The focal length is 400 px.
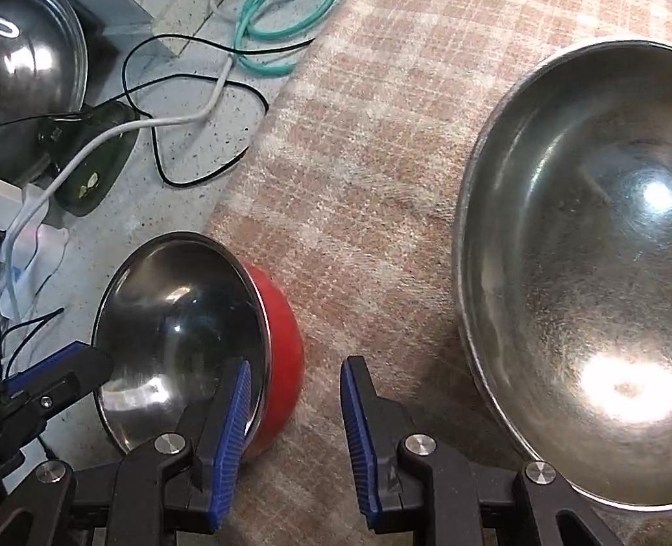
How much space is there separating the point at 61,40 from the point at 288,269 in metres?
0.441

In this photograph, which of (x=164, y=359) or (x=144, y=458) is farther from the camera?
(x=164, y=359)

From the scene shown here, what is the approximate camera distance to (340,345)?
18.7 cm

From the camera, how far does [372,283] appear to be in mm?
189

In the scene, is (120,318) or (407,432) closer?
(407,432)

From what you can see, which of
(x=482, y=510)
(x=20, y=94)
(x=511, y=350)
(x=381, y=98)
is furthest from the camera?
(x=20, y=94)

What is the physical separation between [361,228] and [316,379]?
0.252 feet

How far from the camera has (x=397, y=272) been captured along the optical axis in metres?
0.185

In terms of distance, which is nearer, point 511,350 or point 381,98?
point 511,350

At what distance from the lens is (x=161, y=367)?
186mm

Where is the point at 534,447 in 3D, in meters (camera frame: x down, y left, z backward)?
(0.050, -0.058, -0.097)

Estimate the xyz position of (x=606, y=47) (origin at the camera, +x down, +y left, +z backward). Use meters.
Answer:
(-0.072, -0.092, -0.094)

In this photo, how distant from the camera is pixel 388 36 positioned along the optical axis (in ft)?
0.719

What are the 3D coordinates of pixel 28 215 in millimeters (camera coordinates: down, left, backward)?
(-45, 242, -247)

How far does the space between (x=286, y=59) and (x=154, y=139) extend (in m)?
0.137

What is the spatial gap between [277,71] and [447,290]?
223 mm

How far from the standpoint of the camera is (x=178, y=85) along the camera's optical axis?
0.341 meters

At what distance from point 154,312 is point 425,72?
0.643ft

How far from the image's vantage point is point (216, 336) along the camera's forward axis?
189 mm

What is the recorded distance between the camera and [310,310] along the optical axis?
0.648 ft

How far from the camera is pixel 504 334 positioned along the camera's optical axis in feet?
0.435

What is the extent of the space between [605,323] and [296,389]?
0.137m

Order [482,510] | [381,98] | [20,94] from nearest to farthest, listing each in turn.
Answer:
[482,510] < [381,98] < [20,94]
